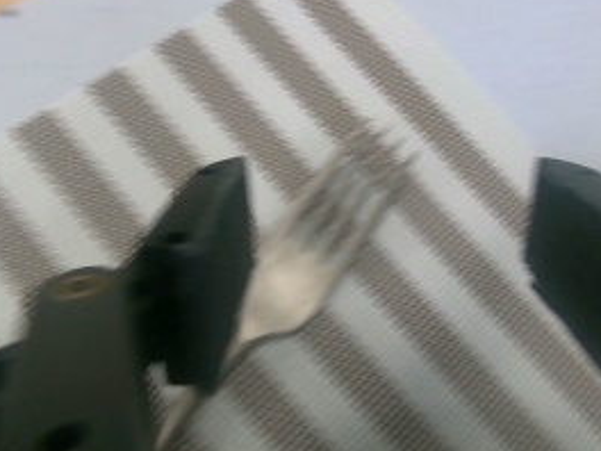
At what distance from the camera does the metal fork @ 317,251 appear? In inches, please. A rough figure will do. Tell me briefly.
5 inches, roughly.

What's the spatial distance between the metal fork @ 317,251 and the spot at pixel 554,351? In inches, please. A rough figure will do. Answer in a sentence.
I get 3 inches.

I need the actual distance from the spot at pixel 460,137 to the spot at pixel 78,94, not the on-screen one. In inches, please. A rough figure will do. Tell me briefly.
roughly 4 inches

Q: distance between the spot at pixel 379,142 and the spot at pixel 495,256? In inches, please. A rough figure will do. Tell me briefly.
Just about 2 inches.

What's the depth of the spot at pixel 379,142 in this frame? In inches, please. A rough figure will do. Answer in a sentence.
The spot at pixel 379,142 sits about 6 inches away.

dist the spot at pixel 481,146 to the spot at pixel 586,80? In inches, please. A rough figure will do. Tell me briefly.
Best guess: 2 inches.

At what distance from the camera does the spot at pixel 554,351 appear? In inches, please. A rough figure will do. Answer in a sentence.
It's about 5 inches away.

